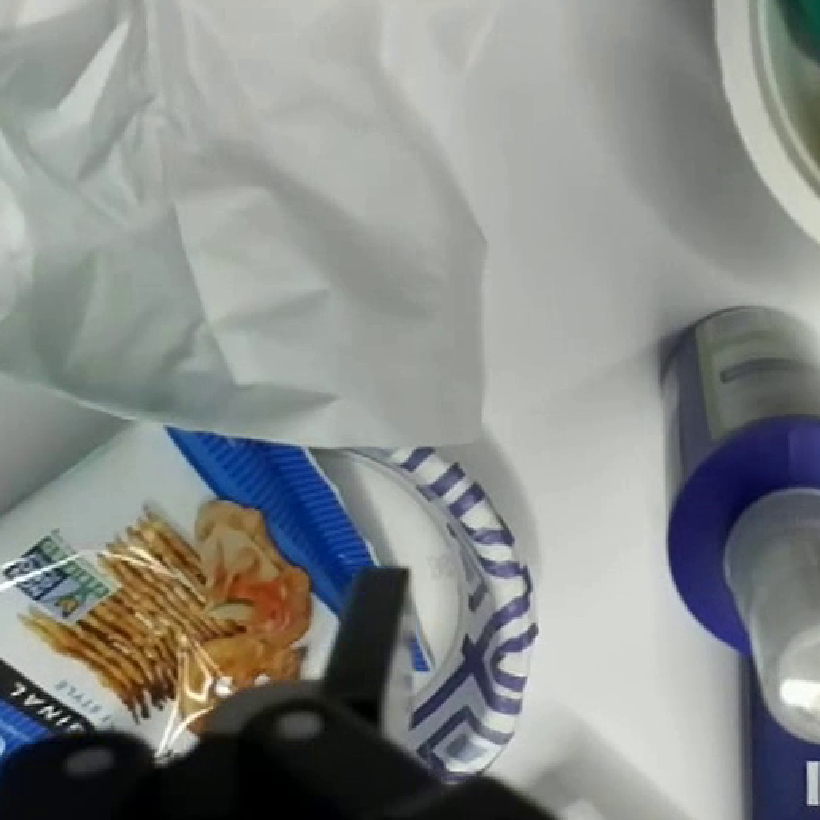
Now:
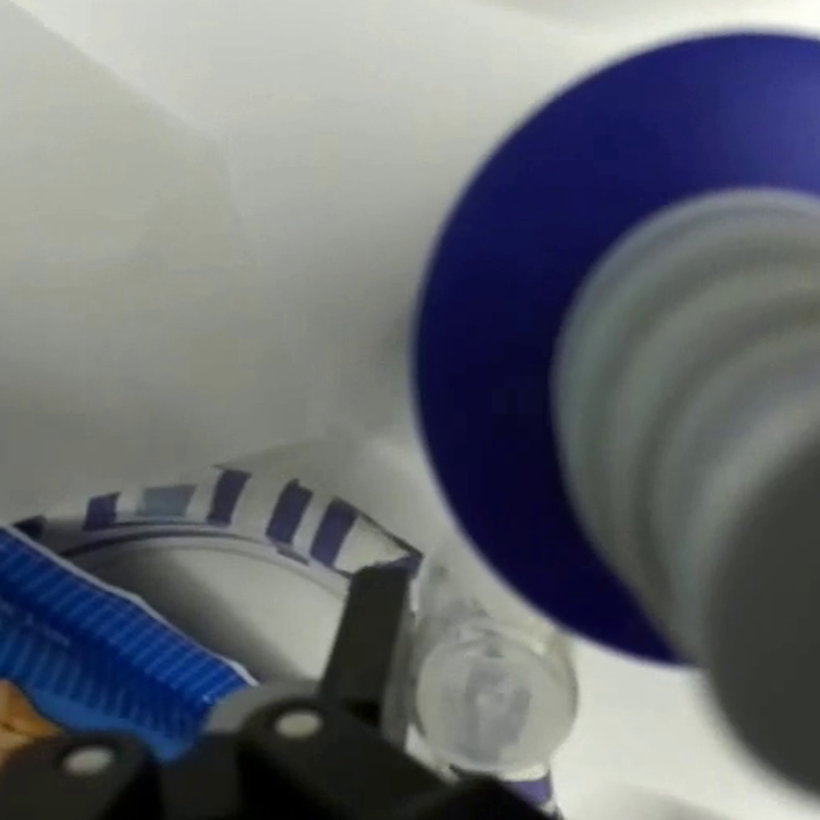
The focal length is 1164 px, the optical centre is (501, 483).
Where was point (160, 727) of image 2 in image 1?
[321, 567]
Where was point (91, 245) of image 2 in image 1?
[408, 301]
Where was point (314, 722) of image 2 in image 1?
on the gripper
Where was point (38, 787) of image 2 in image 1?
on the gripper
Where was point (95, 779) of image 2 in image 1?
on the gripper
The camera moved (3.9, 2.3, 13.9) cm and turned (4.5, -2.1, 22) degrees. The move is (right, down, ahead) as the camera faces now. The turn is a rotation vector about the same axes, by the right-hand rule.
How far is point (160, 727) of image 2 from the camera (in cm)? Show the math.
In image 1: (321, 567)
Lens distortion: small
Corrected for the turn = (321, 567) rotated by (-4.5, 2.1, -22) degrees = (424, 711)
Shift in x = 424 − 160 = 264 px
Pixels from centre = 424 − 501 = -77 px
Depth = (focal length × move right − pixels from centre × move ahead) ÷ shift = (1164 × 3.9 − (-77) × 13.9) ÷ 264 = (4539.6 − (-1070.3)) ÷ 264 = 5609.9 ÷ 264 = 21.2 cm
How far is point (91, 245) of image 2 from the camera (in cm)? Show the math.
In image 1: (408, 301)
Lens distortion: small
Corrected for the turn = (408, 301) rotated by (-4.5, 2.1, -22) degrees = (407, 431)
Shift in x = 407 − 91 = 316 px
Pixels from centre = 407 − 501 = -94 px
Depth = (focal length × move right − pixels from centre × move ahead) ÷ shift = (1164 × 3.9 − (-94) × 13.9) ÷ 316 = (4539.6 − (-1306.6)) ÷ 316 = 5846.2 ÷ 316 = 18.5 cm
